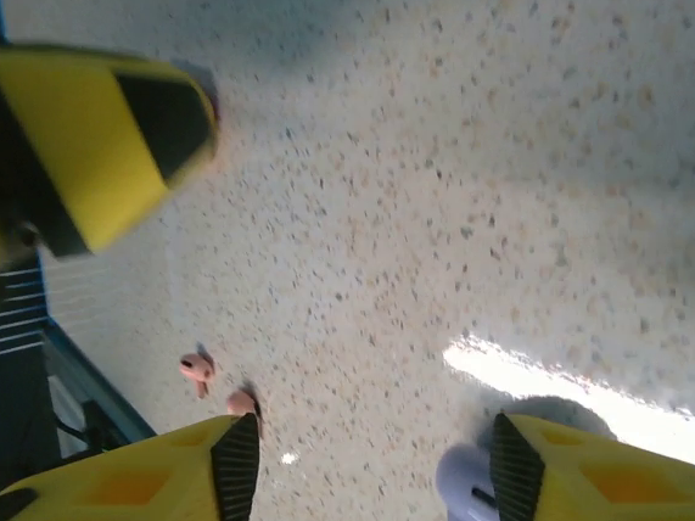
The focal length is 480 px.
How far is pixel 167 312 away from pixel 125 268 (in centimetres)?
7.7

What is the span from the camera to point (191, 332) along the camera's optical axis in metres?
0.320

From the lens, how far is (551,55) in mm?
124

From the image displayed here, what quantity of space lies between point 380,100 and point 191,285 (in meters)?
0.192

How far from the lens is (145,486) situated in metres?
0.072

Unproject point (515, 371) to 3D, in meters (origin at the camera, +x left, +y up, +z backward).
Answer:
(-0.053, -0.035, -0.148)

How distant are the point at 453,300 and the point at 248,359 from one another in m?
0.149

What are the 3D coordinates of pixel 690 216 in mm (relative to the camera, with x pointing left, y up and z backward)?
(-80, 10, -107)

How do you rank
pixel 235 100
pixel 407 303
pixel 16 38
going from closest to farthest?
pixel 407 303 → pixel 235 100 → pixel 16 38

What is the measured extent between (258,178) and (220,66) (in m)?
0.062

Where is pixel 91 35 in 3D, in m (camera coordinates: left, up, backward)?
(0.191, 0.168, -0.361)

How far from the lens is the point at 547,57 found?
0.410 feet

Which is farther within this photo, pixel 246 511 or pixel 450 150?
pixel 450 150

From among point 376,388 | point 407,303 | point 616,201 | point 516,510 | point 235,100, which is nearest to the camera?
point 516,510

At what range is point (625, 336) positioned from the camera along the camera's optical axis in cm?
12.2

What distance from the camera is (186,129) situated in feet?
0.411

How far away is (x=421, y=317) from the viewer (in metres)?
0.173

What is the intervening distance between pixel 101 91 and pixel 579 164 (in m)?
0.122

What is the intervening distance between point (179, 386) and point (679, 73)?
0.345 metres

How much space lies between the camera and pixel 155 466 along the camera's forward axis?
71 millimetres

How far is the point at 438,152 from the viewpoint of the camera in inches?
6.12

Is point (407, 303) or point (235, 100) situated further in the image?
point (235, 100)

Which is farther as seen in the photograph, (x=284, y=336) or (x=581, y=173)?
(x=284, y=336)
